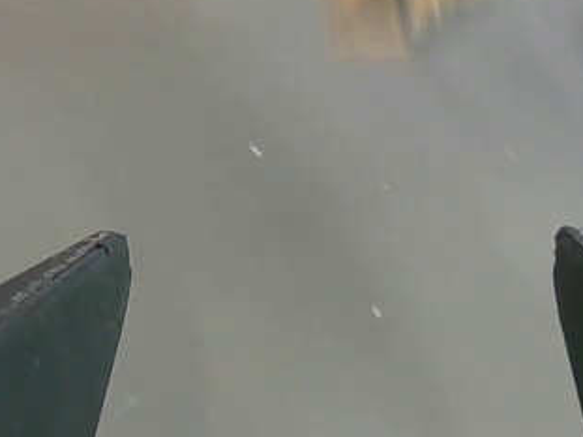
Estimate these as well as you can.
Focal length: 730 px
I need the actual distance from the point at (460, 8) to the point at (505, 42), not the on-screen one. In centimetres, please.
4.3 centimetres

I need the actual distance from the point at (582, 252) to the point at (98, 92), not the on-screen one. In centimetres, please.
29.7 centimetres

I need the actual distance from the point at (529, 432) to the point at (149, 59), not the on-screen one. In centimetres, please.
28.0 centimetres

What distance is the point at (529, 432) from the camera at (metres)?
0.374 metres

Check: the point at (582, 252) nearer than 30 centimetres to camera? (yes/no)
yes

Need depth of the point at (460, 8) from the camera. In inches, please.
21.3 inches

